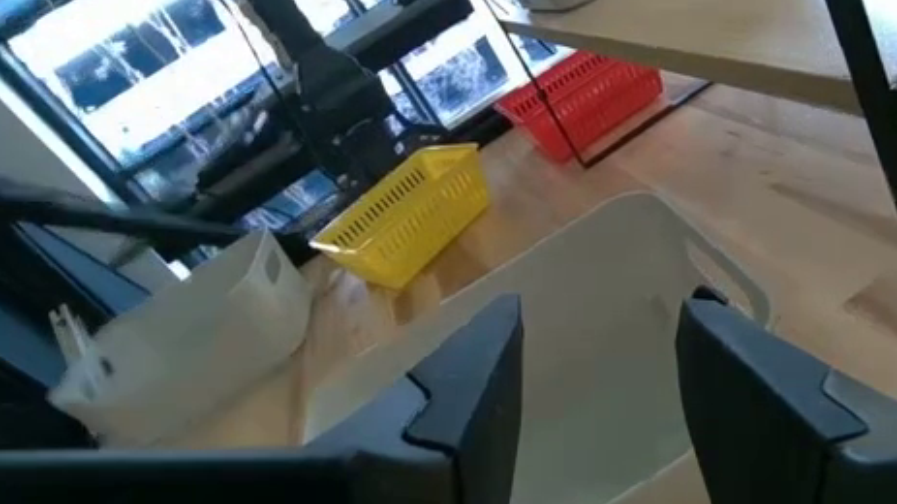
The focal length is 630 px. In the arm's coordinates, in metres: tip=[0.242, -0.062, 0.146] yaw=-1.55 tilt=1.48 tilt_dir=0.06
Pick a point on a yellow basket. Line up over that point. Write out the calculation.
Yellow basket: at (384, 239)
Going straight down, the gripper lands: below the picture
Offset right in the picture ≈ -0.218 m
Offset up in the picture ≈ 0.381 m
Picture right, in the arm's axes = (cos(yaw), sin(yaw)) = (cos(-1.55), sin(-1.55)) = (0.021, -1.000)
Picture up, in the arm's axes = (-sin(yaw), cos(yaw)) = (1.000, 0.021)
Move = offset right × picture right + offset up × picture up = -0.218 × (0.021, -1.000) + 0.381 × (1.000, 0.021) = (0.376, 0.226) m
Goal = tip + move = (0.242, -0.062) + (0.376, 0.226) = (0.618, 0.164) m
Distance to move = √(0.376² + 0.226²) = 0.439 m
Already lined up (within 0.02 m)? 0.439 ≥ 0.02, so no
